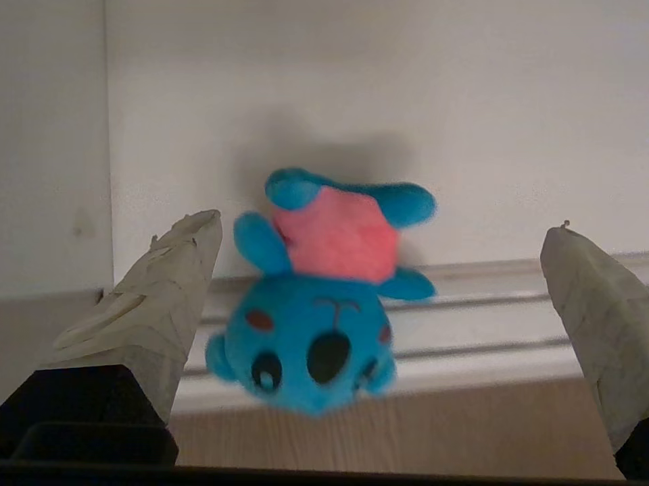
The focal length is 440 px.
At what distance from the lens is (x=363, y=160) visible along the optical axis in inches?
13.34

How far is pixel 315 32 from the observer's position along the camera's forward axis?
0.34 m

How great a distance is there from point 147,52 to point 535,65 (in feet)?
1.01

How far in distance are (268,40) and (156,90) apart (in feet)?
0.30

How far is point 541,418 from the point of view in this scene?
0.40m

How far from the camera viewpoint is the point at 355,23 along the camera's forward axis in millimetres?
347

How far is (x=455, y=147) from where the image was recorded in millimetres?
347

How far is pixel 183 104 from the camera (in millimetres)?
328

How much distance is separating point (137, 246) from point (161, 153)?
0.225 feet

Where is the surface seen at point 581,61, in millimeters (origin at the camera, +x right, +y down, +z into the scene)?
(219, -155, 367)

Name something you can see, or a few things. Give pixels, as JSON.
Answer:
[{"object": "teal toy", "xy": [323, 318]}]

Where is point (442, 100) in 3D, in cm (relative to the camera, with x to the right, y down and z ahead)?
(9.4, -11.4, 34.9)

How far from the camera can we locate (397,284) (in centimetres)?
30.2

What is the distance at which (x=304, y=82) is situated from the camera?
339mm

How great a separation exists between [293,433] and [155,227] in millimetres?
207
